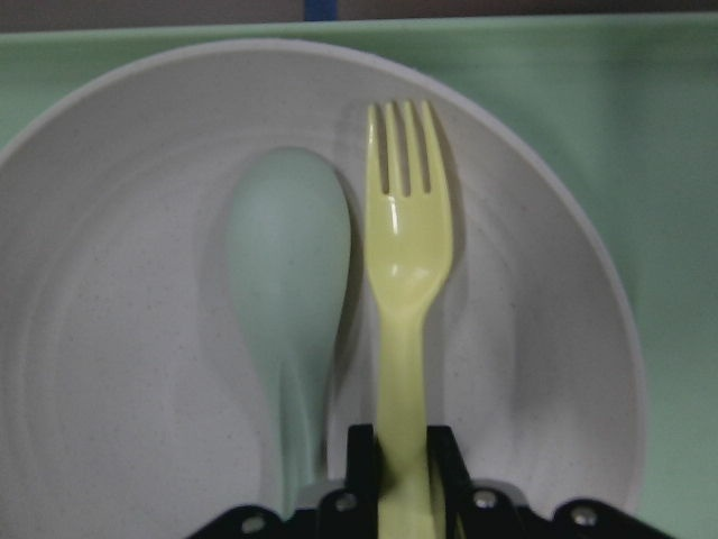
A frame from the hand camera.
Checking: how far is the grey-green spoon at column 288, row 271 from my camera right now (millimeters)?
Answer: Around 149 millimetres.
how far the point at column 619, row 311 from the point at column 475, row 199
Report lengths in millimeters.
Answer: Around 49 millimetres.
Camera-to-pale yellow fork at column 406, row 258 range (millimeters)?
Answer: Around 153 millimetres.
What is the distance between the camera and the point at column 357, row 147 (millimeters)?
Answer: Around 154 millimetres.
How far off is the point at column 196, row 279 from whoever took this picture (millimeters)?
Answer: Around 162 millimetres.
